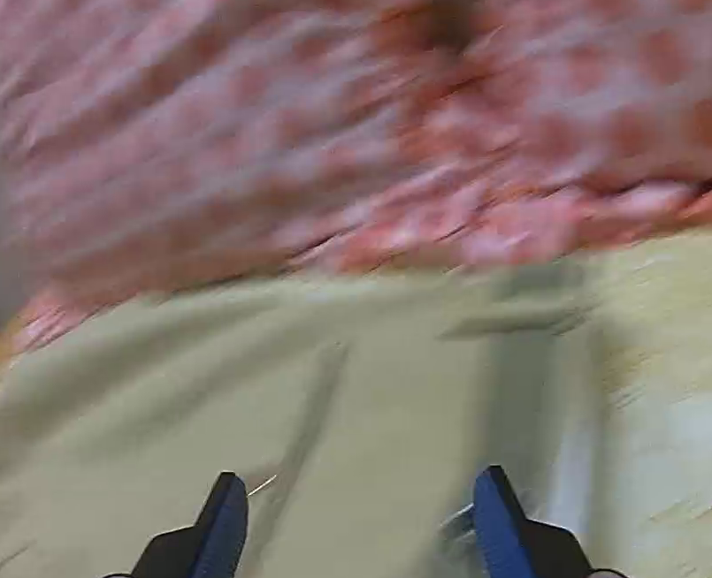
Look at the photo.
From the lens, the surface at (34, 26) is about 35.0 centimetres away.
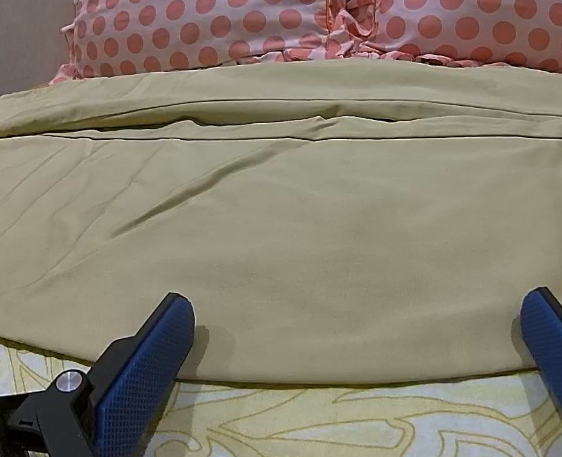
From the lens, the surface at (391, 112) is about 23.1 centimetres away.
